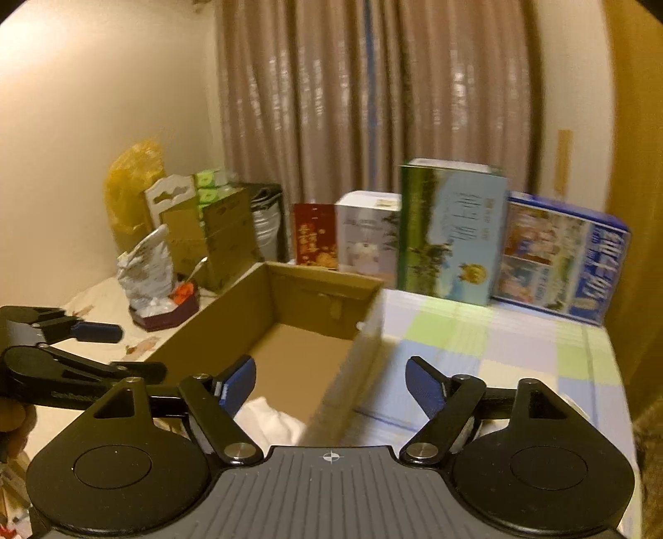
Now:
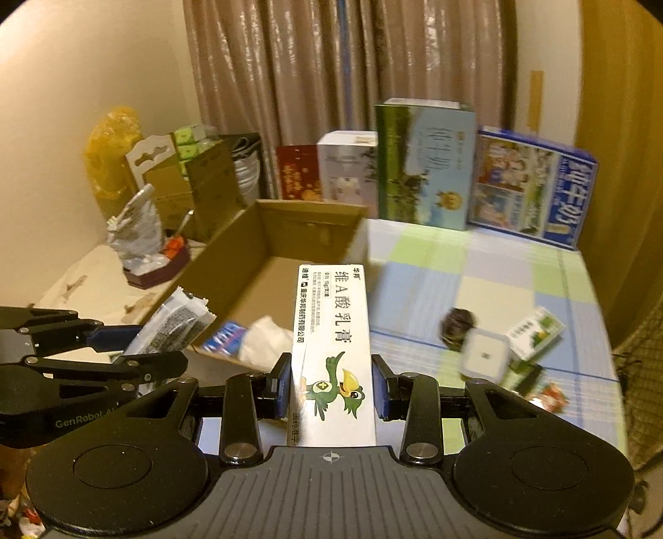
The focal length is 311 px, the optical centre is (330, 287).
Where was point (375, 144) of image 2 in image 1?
[398, 208]
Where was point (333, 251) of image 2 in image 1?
[344, 327]
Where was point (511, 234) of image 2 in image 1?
[535, 310]
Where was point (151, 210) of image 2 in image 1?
[164, 252]
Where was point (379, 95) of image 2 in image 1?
[404, 155]
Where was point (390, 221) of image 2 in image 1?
[409, 293]
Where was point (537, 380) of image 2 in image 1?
hidden
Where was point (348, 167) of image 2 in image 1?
[367, 232]
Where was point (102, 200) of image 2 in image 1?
[119, 232]
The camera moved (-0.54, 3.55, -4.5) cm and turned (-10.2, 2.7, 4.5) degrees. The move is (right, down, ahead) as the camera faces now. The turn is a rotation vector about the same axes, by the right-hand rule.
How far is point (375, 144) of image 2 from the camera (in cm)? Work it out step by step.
In image 1: (398, 208)
Lens distortion: too large to triangulate
Depth by eye ≈ 59.8 cm
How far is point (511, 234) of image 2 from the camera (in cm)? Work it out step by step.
In image 1: (535, 310)
Lens distortion: too large to triangulate
Depth by eye ≈ 62.4 cm
